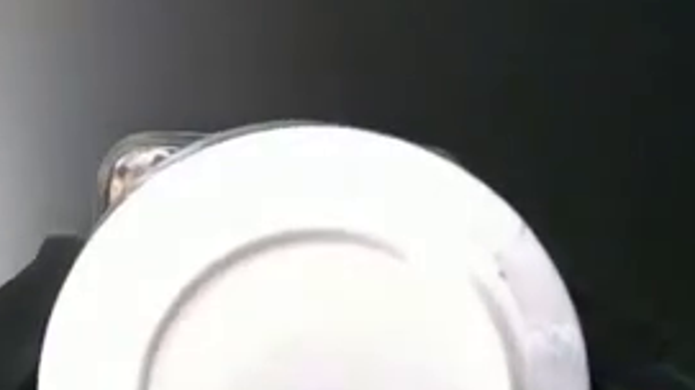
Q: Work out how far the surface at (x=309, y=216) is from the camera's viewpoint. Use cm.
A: 7.1 cm
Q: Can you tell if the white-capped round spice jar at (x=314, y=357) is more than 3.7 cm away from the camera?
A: yes
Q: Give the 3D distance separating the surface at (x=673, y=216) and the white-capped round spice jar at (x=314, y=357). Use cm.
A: 28.8 cm
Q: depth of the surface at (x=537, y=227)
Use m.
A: 0.320 m
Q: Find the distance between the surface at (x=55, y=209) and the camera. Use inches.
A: 10.9 in
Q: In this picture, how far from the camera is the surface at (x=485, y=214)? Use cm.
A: 7.7 cm
